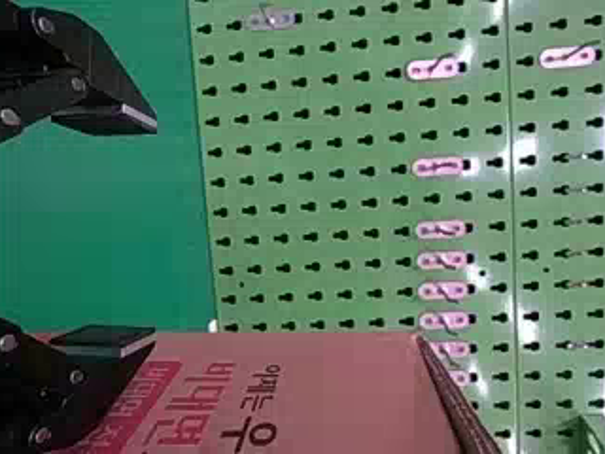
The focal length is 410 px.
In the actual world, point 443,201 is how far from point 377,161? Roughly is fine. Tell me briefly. Point 377,161 lies at a distance from point 443,201 of about 12 cm.
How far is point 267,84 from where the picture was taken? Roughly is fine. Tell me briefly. The depth of point 267,84 is 63 cm.
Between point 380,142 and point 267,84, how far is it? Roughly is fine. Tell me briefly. Point 267,84 and point 380,142 sit about 20 cm from each other.
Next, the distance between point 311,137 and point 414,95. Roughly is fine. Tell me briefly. Between point 311,137 and point 414,95, the distance is 17 cm.
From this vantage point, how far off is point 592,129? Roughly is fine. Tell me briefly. The distance from the camera to point 592,129 is 54 cm.
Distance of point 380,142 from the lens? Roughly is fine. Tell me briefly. From where the picture was taken, point 380,142 is about 61 cm away.
